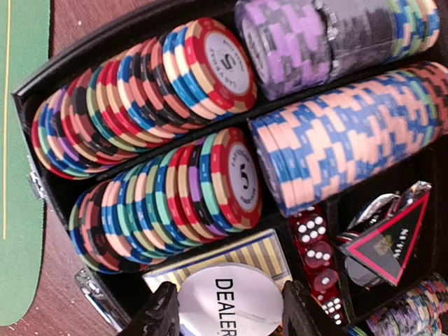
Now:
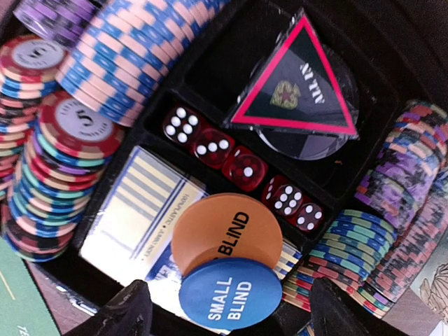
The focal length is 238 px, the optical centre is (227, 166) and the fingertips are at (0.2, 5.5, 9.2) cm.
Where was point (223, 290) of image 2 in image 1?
out of view
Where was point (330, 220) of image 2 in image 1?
[342, 328]
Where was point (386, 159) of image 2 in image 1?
[400, 307]
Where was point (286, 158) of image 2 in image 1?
[346, 277]
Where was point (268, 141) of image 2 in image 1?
[347, 263]
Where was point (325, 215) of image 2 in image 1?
[342, 324]
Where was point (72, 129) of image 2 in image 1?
[237, 192]
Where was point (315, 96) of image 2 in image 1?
[395, 252]
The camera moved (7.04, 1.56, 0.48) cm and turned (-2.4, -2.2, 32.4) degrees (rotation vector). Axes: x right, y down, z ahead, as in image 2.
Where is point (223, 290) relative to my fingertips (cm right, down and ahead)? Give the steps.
Same point in image 1: out of view, so can't triangulate
Depth ≈ 9.6 cm
Right of the camera ≈ -0.2 cm
Down from the camera ≈ 5.5 cm
From the fingertips = (right, down, depth) - fingertips = (-0.2, 5.5, 9.6) - (0.2, 5.5, 9.2) = (-0.4, 0.0, 0.4) cm
Is that point where the fingertips would close? yes
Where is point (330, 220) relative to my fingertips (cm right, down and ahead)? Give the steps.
Same point in image 1: (342, 328)
Lens distortion: too large to triangulate
Depth ≈ 11.1 cm
Right of the camera ≈ 5.2 cm
Down from the camera ≈ 2.8 cm
From the fingertips = (right, down, depth) - fingertips = (5.2, 2.8, 11.1) - (0.2, 5.5, 9.2) = (5.0, -2.7, 1.9) cm
Is that point where the fingertips would close? no
